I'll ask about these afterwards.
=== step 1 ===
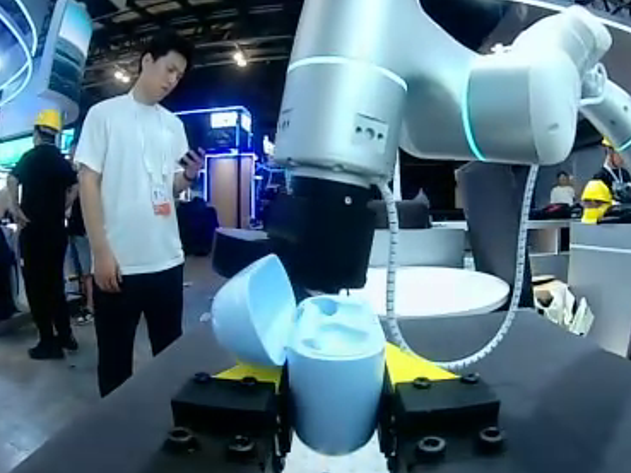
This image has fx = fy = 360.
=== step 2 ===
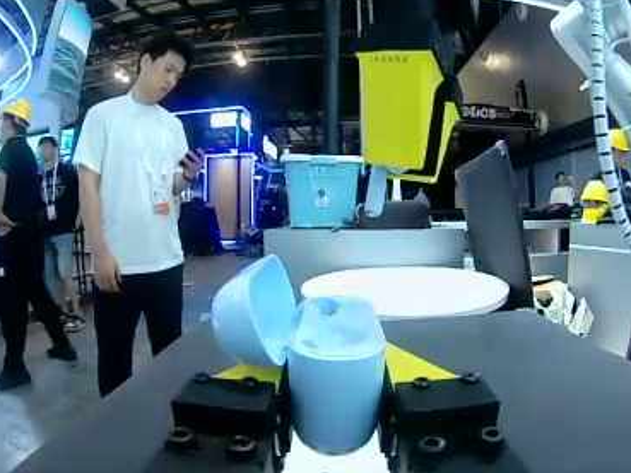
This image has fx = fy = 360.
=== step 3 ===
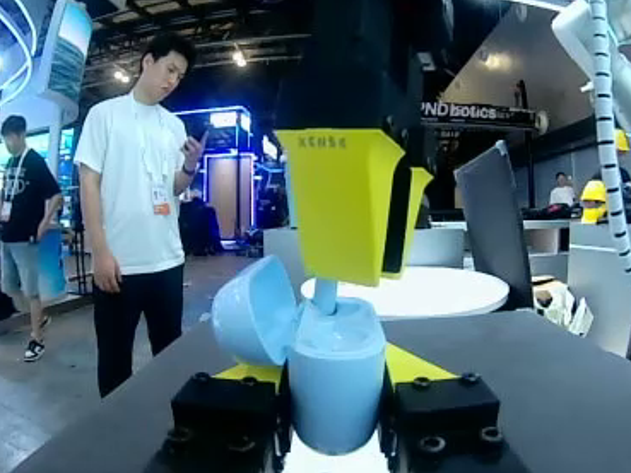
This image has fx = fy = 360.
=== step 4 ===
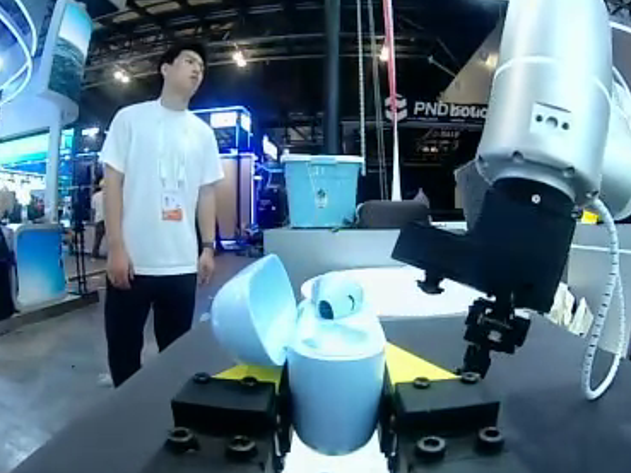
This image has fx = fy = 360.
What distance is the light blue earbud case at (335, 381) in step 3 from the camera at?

0.09 meters

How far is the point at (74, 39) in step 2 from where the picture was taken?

2.38 meters

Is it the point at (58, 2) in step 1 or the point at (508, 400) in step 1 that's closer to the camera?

the point at (508, 400) in step 1

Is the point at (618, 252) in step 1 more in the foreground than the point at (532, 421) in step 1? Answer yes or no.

no

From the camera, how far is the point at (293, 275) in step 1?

0.24 meters

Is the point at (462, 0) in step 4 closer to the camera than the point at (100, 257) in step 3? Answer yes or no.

no

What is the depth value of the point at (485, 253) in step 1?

1.21 meters

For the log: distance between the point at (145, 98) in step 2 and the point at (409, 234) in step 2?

1.11 meters

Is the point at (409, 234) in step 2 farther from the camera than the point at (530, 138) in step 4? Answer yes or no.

yes

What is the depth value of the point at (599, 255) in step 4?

1.55 meters

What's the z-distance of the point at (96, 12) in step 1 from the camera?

2.76 meters

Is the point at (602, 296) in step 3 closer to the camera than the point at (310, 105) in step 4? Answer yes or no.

yes

